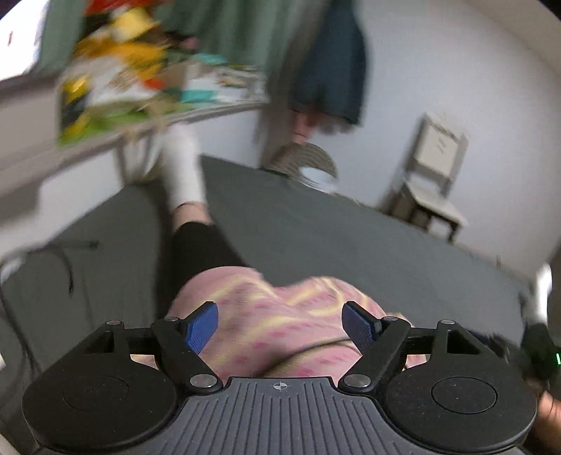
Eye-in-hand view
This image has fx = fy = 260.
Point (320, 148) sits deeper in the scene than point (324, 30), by 0.8 metres.
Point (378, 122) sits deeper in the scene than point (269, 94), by 0.3 metres.
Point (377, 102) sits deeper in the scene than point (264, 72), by 0.3 metres.
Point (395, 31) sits 1.3 metres from the camera.
